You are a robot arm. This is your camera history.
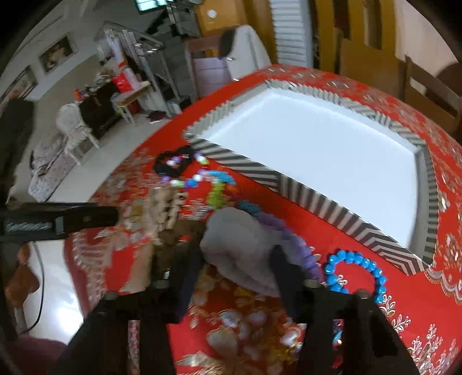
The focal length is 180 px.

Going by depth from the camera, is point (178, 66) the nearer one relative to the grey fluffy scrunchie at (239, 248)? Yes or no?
No
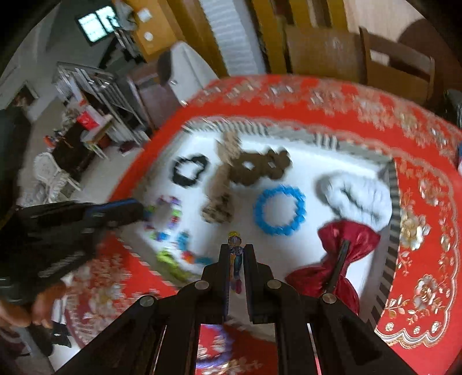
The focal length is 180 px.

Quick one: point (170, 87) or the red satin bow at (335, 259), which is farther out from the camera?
The farther one is point (170, 87).
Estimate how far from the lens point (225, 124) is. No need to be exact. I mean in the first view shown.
The camera is 270 millimeters from point (225, 124).
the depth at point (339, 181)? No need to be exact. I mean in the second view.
That's 149 millimeters.
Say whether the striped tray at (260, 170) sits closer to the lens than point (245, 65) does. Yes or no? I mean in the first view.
Yes
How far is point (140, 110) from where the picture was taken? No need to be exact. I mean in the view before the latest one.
Approximately 2464 millimeters.
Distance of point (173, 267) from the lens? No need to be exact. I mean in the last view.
Estimated at 196 millimeters.
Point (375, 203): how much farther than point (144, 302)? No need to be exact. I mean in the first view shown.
About 92 millimeters further away.
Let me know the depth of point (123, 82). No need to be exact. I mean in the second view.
1968 millimeters, roughly.
